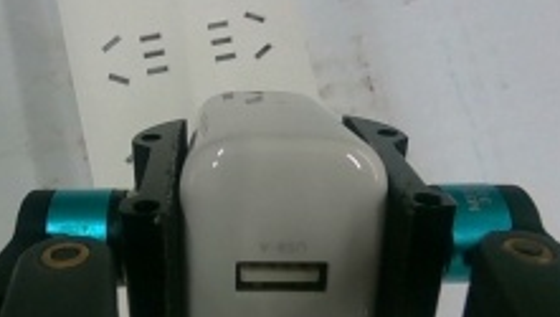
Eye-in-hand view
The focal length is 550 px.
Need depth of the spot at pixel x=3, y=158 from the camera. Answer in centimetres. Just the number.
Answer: 20.7
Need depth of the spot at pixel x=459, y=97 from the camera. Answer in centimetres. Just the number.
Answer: 24.8
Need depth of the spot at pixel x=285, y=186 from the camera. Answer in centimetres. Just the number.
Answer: 8.9
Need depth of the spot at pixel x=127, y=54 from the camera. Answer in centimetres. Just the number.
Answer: 19.4
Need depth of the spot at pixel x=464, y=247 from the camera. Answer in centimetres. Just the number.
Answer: 9.2
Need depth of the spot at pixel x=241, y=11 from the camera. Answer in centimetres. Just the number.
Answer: 20.5
